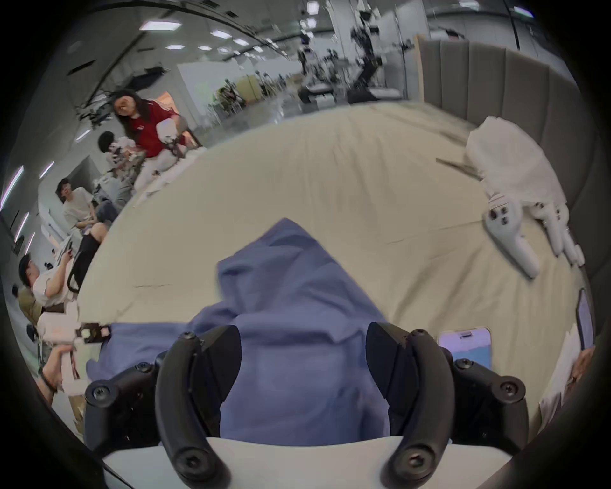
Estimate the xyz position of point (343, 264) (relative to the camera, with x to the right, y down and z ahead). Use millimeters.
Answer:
(44, 23, 207)

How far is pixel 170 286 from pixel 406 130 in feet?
2.148

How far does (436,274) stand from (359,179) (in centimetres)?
20.1

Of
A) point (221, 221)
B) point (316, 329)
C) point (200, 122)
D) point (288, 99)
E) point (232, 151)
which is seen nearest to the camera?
point (316, 329)

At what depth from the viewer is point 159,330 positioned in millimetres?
206

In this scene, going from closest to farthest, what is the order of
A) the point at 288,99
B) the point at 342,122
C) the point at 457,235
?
the point at 457,235, the point at 342,122, the point at 288,99

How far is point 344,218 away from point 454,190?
206 millimetres

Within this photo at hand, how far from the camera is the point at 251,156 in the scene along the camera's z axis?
481mm

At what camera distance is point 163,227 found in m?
0.385

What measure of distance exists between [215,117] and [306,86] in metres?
3.708

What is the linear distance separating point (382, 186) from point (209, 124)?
682.8 cm

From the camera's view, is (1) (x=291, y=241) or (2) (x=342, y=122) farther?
(2) (x=342, y=122)

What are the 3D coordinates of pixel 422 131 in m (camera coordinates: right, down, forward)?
(0.324, -0.317, 0.370)

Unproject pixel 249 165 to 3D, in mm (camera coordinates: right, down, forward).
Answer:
(-153, -214, 442)

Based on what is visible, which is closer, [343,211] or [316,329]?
[316,329]

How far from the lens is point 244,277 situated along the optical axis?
0.744 feet

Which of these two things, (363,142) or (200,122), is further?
(200,122)

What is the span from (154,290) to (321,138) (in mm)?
534

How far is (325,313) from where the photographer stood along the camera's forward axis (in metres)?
0.174

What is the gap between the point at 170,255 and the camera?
0.304 meters

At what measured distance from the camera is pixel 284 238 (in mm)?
246

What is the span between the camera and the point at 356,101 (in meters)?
1.725

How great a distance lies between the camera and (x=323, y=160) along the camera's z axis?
36.1cm
